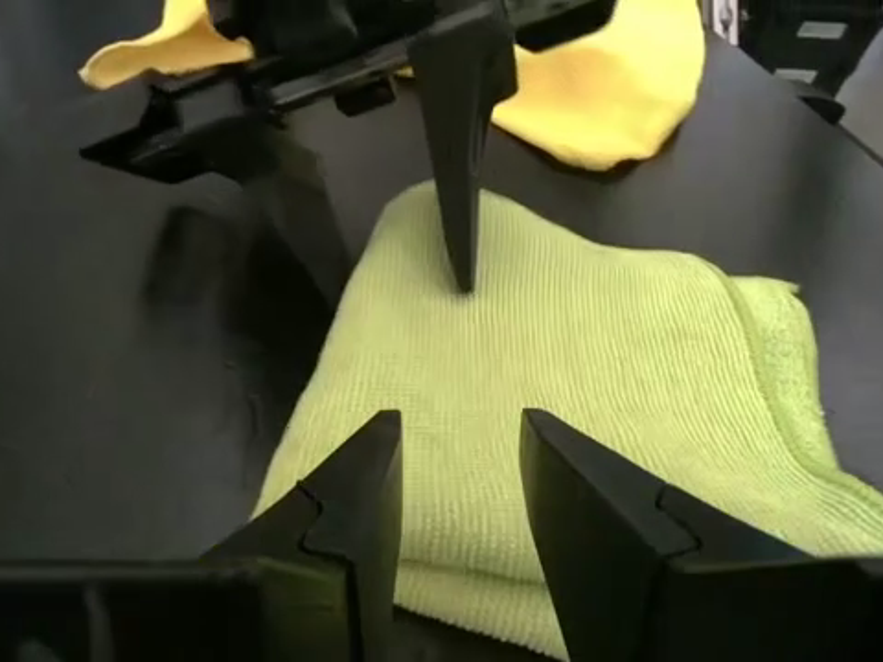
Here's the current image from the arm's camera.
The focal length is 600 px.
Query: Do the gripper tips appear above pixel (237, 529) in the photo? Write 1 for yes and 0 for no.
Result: 1.
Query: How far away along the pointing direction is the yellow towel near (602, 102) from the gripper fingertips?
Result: 23.9cm.
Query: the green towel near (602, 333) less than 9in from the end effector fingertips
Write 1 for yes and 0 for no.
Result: 1
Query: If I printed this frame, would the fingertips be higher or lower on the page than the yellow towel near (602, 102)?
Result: Lower.
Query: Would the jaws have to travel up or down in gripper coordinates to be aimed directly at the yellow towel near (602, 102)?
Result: Up.
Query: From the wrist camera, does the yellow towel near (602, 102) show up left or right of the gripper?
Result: Right.
